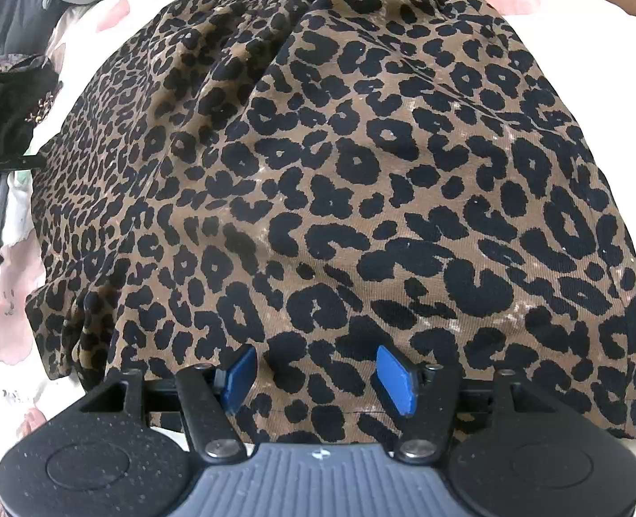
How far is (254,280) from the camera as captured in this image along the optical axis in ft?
0.563

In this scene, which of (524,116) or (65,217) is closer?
(524,116)

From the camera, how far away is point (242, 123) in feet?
0.666

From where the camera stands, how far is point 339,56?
0.182 metres

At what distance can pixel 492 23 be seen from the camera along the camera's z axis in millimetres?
170

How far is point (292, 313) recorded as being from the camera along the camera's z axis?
161 mm

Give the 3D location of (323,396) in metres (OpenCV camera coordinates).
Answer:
(0.002, 0.063, 0.145)

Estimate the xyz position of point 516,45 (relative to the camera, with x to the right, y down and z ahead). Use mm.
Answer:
(130, -145, 160)

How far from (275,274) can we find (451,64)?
173 mm

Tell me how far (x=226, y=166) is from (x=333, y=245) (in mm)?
97

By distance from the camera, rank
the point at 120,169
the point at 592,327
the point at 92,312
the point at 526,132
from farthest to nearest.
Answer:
the point at 120,169
the point at 92,312
the point at 526,132
the point at 592,327

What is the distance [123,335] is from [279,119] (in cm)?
16.5

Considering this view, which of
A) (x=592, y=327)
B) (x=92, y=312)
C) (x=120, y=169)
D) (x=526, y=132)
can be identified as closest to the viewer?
(x=592, y=327)

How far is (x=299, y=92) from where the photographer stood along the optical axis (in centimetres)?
19.4

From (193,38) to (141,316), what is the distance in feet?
0.771

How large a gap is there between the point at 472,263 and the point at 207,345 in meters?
0.139

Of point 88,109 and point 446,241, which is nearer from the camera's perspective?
point 446,241

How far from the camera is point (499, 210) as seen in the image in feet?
0.471

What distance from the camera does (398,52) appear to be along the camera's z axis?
192 millimetres

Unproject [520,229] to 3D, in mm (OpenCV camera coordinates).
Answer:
(96, -15, 138)

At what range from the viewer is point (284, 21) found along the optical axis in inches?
8.09

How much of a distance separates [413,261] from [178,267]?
0.136 metres

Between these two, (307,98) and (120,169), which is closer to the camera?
(307,98)
